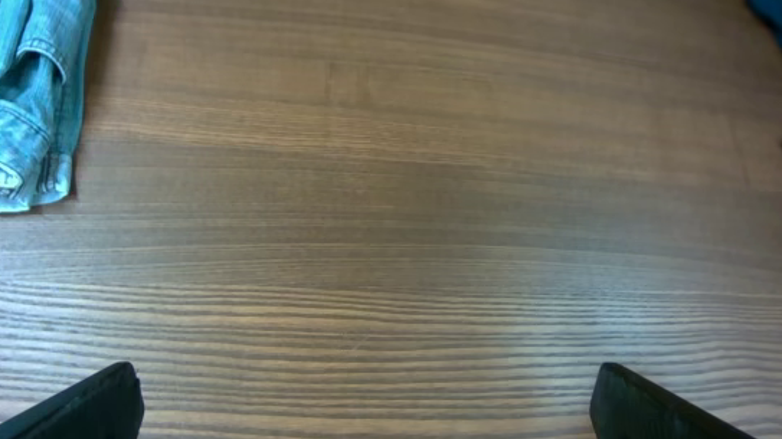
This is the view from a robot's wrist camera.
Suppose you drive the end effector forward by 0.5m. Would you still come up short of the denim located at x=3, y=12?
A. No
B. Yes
A.

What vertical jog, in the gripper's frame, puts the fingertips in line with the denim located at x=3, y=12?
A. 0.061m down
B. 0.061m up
B.

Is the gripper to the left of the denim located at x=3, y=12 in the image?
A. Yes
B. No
B.

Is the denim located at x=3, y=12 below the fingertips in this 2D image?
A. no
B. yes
A.

